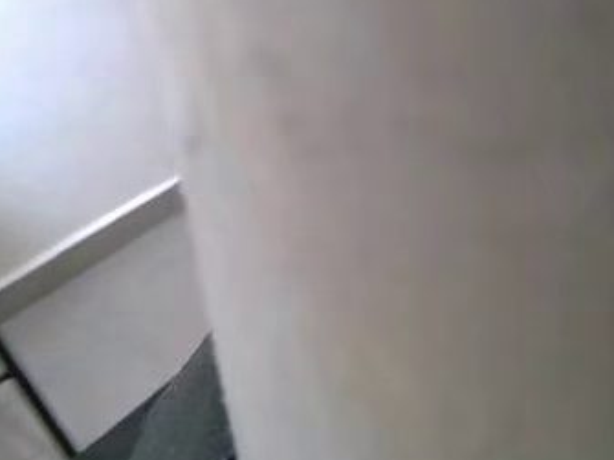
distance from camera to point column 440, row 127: 4.8 centimeters
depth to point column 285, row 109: 5.2 centimeters
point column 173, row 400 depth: 7.7 centimeters
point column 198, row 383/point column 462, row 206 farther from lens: point column 198, row 383
